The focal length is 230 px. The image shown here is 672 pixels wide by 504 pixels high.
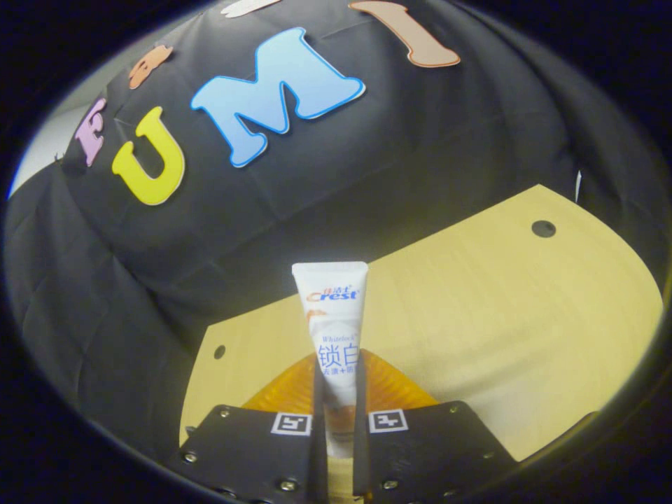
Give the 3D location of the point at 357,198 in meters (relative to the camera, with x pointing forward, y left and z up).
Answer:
(0.483, -0.047, 0.134)

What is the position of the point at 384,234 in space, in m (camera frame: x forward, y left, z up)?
(0.532, -0.117, 0.047)

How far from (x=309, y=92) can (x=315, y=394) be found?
519 millimetres

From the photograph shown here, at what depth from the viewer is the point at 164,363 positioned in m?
0.661

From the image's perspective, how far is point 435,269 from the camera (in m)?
0.423

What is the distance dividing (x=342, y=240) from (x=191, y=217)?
423 mm

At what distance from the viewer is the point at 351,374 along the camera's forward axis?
11.2 centimetres

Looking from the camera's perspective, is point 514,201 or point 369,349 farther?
point 514,201

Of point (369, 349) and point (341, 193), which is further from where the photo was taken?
point (341, 193)

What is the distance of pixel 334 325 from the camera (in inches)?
4.40

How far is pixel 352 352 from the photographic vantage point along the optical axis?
0.113 m

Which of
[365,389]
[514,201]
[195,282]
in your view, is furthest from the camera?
[195,282]

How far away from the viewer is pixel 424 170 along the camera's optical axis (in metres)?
0.439

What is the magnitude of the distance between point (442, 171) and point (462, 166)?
0.058m

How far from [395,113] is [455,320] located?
458 millimetres

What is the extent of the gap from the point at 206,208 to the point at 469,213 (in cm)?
67.6

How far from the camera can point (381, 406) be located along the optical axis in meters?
0.076

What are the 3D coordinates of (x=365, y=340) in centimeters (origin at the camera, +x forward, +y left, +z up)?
(37.3, -5.3, -18.0)

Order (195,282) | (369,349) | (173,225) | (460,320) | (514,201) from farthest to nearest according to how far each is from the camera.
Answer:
(195,282)
(173,225)
(514,201)
(369,349)
(460,320)

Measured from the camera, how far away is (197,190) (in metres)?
0.479

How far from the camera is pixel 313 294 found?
11.2 centimetres

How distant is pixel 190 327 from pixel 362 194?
96.5 centimetres

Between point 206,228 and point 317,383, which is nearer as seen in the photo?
point 317,383
